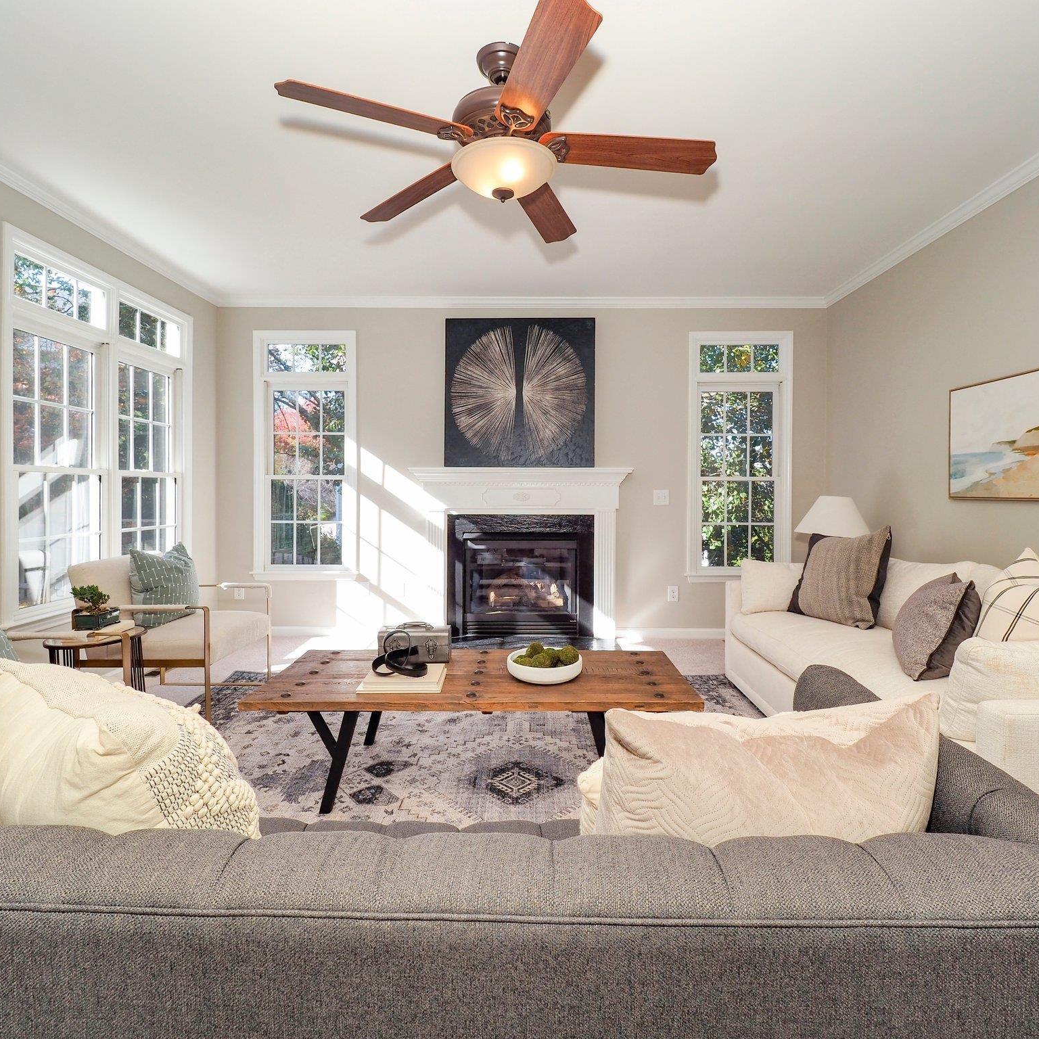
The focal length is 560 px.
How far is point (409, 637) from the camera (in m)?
2.355
